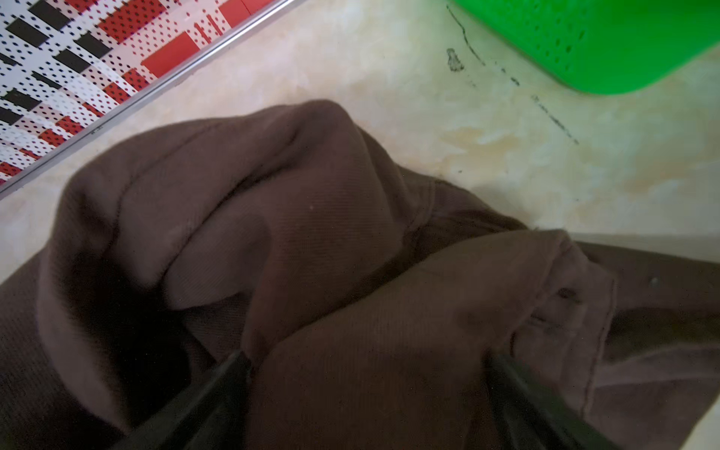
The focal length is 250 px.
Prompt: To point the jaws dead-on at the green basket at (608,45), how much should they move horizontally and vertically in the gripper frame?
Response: right by 12.6cm; up by 10.6cm

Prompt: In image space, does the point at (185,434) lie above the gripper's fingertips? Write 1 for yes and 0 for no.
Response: 0

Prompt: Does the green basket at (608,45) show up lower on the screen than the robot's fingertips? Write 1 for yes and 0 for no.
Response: 0

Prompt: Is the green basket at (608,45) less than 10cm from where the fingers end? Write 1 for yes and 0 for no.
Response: 0

